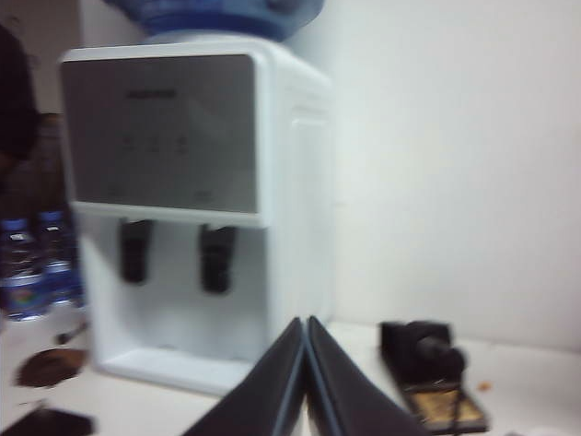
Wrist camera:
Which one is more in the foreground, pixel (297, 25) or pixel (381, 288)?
Pixel (297, 25).
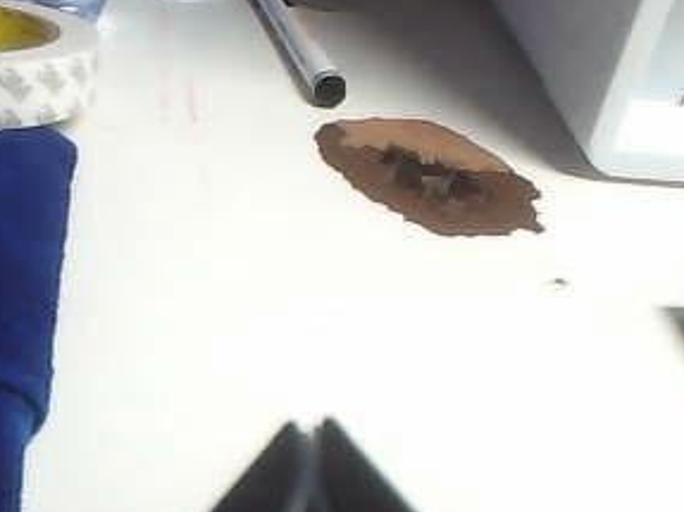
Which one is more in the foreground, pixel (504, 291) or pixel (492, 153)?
Pixel (504, 291).
